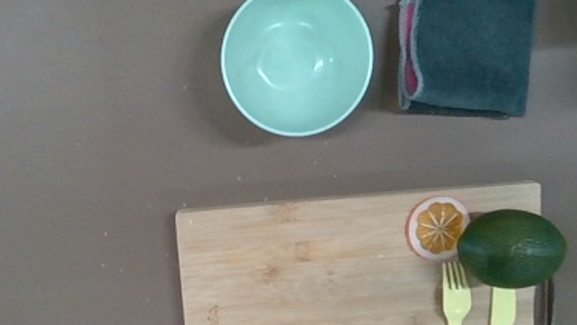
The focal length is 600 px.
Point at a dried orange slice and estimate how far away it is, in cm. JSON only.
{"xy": [436, 224], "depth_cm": 52.6}
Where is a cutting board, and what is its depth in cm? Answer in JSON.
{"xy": [310, 298], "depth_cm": 53.9}
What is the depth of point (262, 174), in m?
0.534
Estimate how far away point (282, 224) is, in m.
0.528
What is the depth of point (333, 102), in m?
0.488
